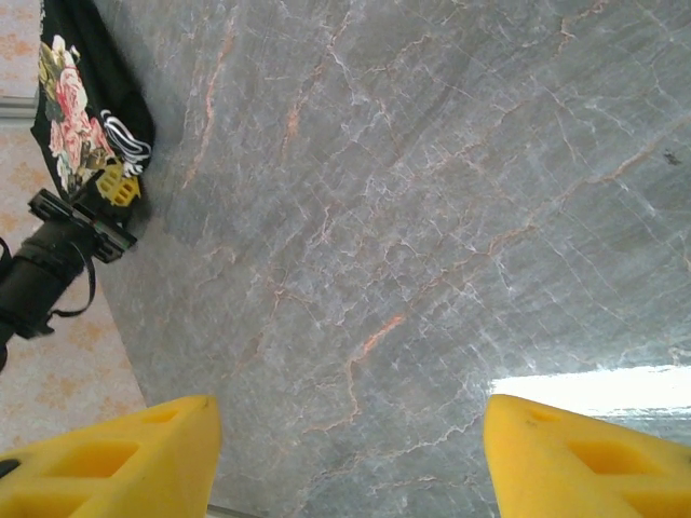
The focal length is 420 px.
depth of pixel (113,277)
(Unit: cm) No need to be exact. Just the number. 64
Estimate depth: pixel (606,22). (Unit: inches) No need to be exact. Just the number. 7
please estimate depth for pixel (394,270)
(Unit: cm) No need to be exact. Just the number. 29
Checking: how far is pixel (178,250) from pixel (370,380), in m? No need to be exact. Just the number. 0.29
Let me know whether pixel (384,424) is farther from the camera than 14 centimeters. yes
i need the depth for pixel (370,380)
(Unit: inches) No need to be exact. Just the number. 13
